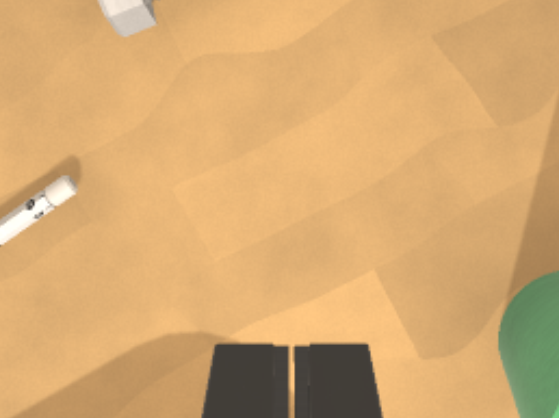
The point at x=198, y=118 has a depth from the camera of 34.8 centimetres.
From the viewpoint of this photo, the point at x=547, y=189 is 35.4 centimetres away.
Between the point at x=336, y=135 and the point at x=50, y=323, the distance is 11.7 centimetres.
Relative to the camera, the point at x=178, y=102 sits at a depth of 34.7 centimetres.
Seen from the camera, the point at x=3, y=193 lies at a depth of 35.2 centimetres.
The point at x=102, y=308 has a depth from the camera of 36.0 centimetres.
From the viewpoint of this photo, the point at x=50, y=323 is 36.1 centimetres away.
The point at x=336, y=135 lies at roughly 34.9 centimetres from the camera.
